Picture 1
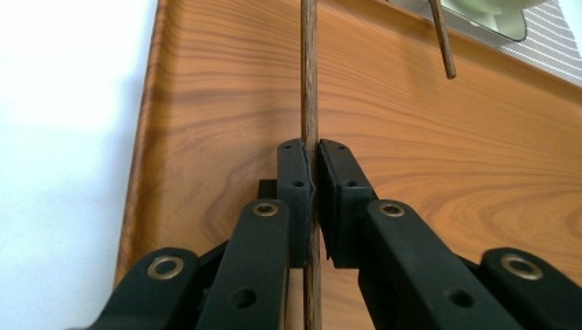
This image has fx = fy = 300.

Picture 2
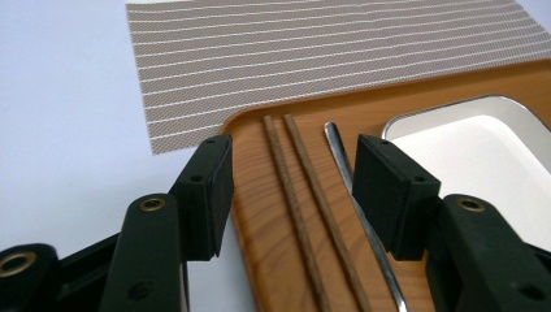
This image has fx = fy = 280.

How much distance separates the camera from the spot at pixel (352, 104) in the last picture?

The spot at pixel (352, 104) in the last picture appears at a camera distance of 22.4 cm.

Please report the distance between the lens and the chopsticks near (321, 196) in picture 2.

The distance from the camera to the chopsticks near (321, 196) in picture 2 comes out to 17.9 cm.

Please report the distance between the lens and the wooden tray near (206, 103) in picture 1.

The depth of the wooden tray near (206, 103) in picture 1 is 11.5 cm.

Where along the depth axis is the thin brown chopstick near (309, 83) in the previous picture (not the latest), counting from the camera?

The thin brown chopstick near (309, 83) in the previous picture (not the latest) lies at roughly 10.8 cm from the camera.

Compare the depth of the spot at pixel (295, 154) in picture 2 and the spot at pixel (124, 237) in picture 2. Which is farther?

Seen from the camera, of the spot at pixel (295, 154) in picture 2 and the spot at pixel (124, 237) in picture 2 the further one is the spot at pixel (295, 154) in picture 2.

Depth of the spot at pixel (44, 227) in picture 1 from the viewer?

Seen from the camera, the spot at pixel (44, 227) in picture 1 lies at a depth of 8.7 cm.

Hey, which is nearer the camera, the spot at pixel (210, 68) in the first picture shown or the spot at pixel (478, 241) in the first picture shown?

From the camera's viewpoint, the closer of the spot at pixel (210, 68) in the first picture shown and the spot at pixel (478, 241) in the first picture shown is the spot at pixel (210, 68) in the first picture shown.

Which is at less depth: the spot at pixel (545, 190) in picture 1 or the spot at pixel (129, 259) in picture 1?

In the comparison between the spot at pixel (545, 190) in picture 1 and the spot at pixel (129, 259) in picture 1, the closer to the camera is the spot at pixel (129, 259) in picture 1.

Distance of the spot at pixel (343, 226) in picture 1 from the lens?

The spot at pixel (343, 226) in picture 1 sits 7.8 cm from the camera.

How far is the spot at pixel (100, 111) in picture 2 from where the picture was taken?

The camera sees the spot at pixel (100, 111) in picture 2 at a depth of 18.7 cm.

